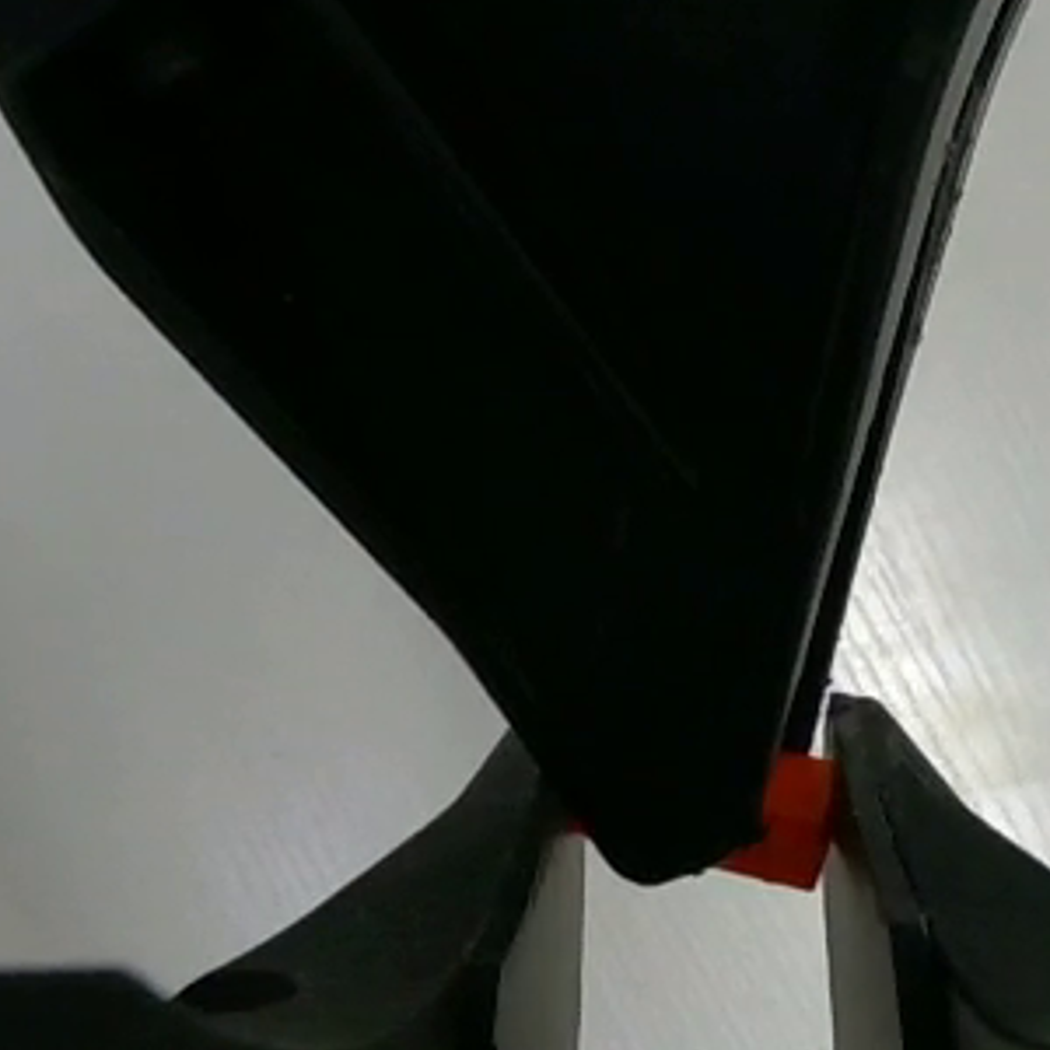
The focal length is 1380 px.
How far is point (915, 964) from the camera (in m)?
0.078
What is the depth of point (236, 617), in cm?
38.2
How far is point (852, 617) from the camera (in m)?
0.384
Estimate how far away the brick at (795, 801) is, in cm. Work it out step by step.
True size ≈ 1.2 cm
Edges: (766, 882), (812, 757)
Size in the image = √((812 − 766)² + (882 − 757)²) = 133 px
Depth = focal length × true size ÷ size in the image = 1380 × 1.2 ÷ 133 = 12.5 cm
